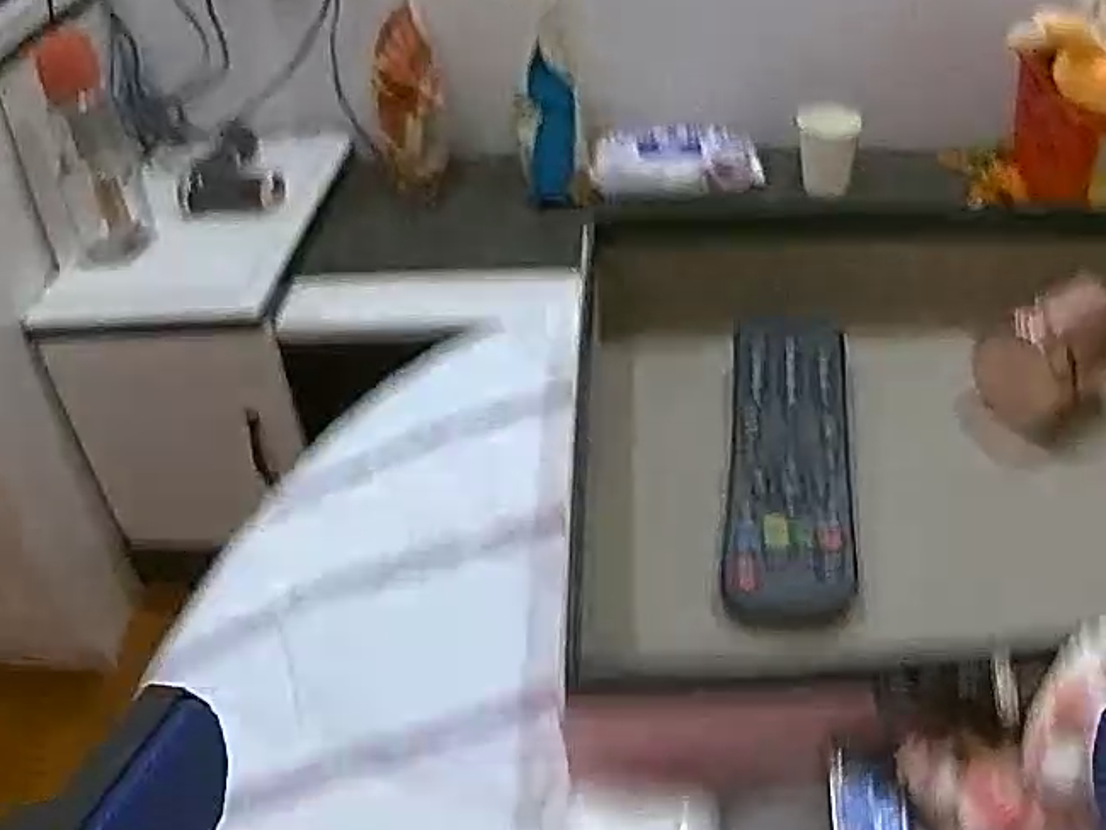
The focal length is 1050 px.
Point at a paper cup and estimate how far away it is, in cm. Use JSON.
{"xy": [826, 148], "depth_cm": 115.8}
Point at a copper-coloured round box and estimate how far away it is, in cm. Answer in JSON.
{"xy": [1052, 361], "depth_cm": 37.4}
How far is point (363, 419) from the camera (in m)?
0.43
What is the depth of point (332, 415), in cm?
110.2
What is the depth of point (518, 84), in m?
1.25
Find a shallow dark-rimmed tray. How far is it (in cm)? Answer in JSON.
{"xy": [584, 463], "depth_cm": 33.2}
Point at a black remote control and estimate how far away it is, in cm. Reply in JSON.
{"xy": [792, 471], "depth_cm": 36.8}
